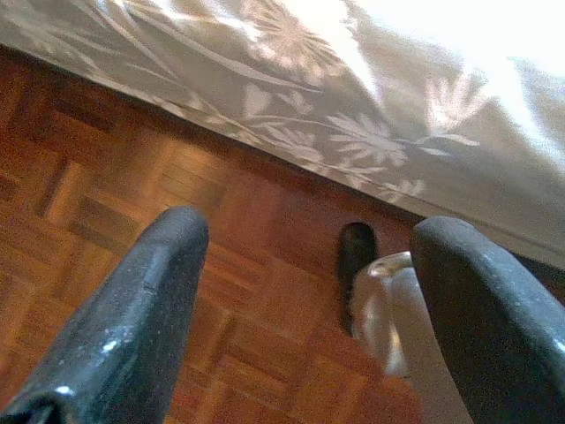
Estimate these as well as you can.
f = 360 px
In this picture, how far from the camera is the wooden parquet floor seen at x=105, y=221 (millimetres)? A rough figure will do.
From the lens, the wooden parquet floor seen at x=105, y=221 is about 716 mm away.
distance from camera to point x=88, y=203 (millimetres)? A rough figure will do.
The z-distance from the camera to point x=88, y=203 is 723 mm.
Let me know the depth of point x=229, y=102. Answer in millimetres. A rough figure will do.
Seen from the camera, point x=229, y=102 lies at a depth of 338 mm.
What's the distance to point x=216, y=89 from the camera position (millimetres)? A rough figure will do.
The range from the camera to point x=216, y=89 is 321 mm.
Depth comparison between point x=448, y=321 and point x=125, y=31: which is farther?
Of the two, point x=448, y=321 and point x=125, y=31, the farther is point x=125, y=31.
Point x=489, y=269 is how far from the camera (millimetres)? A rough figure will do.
As far as I can tell, point x=489, y=269 is 69 mm from the camera.
